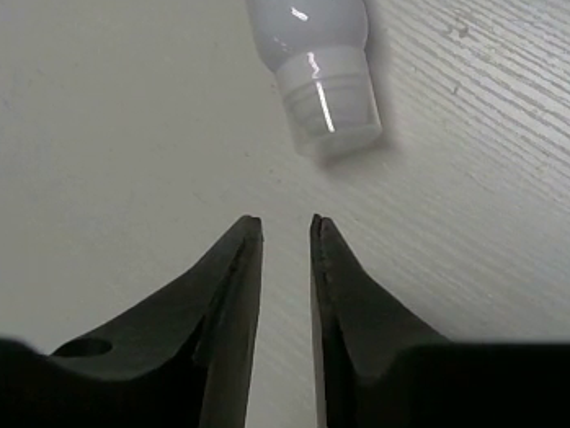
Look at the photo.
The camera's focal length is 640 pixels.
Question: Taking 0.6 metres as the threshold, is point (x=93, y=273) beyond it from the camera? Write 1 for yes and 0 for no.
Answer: 0

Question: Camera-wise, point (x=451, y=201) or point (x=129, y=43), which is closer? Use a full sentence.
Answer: For point (x=451, y=201) versus point (x=129, y=43), closer to the camera is point (x=451, y=201).

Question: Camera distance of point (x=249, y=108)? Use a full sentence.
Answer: The estimated depth of point (x=249, y=108) from the camera is 0.274 metres.

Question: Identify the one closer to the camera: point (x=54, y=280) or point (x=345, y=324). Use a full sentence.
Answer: Comparing point (x=54, y=280) with point (x=345, y=324), the nearer to the camera is point (x=345, y=324).

